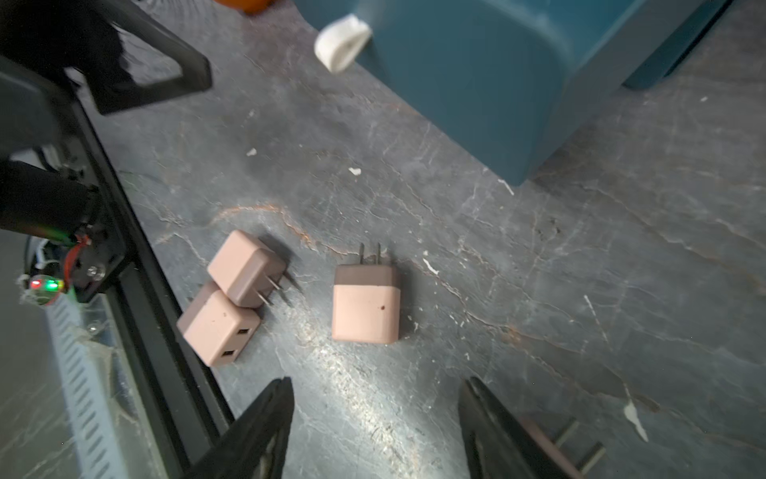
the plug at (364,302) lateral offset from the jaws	left 8 millimeters
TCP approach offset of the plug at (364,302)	68 millimeters
